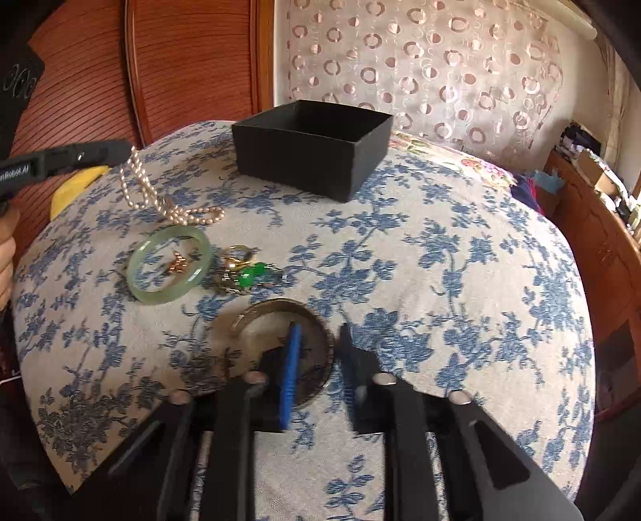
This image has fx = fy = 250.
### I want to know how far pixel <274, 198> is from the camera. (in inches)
From where the picture was taken, pixel <274, 198> is about 8.3in away.

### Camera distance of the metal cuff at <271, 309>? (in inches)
The distance from the camera to the metal cuff at <271, 309> is 5.3in.

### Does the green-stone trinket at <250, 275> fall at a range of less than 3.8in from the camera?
No.

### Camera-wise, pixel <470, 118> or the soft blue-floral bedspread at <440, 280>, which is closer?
Looking at pixel <470, 118> and the soft blue-floral bedspread at <440, 280>, the camera sits closer to the soft blue-floral bedspread at <440, 280>.

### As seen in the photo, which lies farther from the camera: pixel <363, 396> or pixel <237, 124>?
In this photo, of pixel <363, 396> and pixel <237, 124>, the more distant one is pixel <237, 124>.

